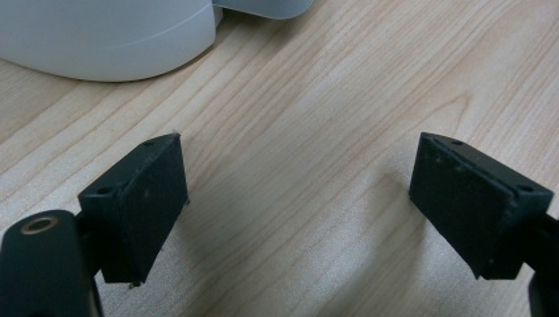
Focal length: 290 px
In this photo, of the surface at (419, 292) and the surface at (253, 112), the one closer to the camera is the surface at (419, 292).
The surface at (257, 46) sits 5.1 inches from the camera.
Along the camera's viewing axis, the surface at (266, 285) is 3.5 inches out.
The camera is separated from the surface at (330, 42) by 5.2 inches.
